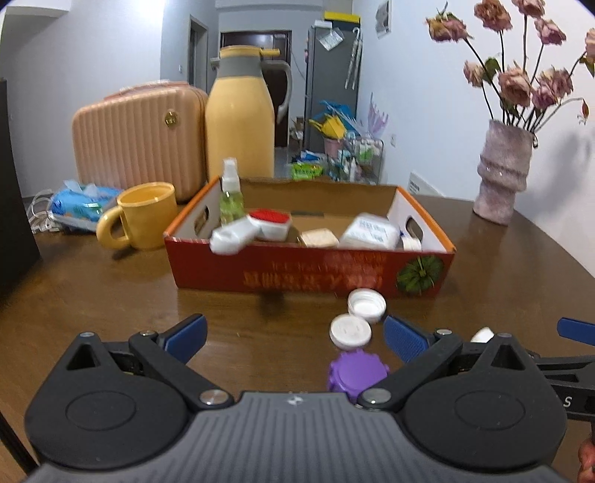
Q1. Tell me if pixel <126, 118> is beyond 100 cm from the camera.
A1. Nope.

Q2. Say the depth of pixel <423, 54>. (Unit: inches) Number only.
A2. 46.3

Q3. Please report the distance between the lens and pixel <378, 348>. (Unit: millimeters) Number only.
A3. 251

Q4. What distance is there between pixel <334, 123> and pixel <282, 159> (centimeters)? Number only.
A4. 147.4

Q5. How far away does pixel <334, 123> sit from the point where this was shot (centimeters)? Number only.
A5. 246.1

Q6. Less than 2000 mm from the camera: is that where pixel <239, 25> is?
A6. Nope.

